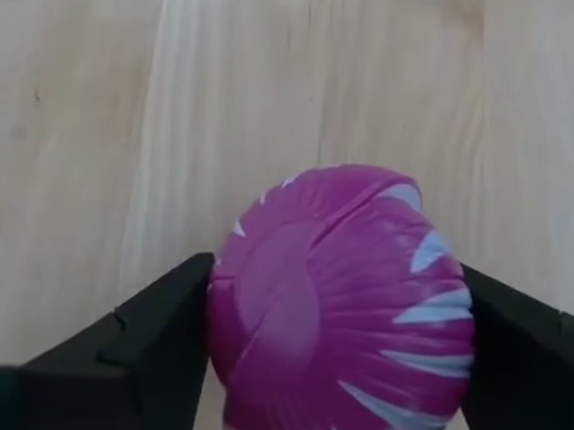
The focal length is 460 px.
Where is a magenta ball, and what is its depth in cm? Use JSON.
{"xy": [343, 325], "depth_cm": 7.5}
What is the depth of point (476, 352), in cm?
8.1
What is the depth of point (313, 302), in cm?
7.7
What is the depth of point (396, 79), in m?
0.129
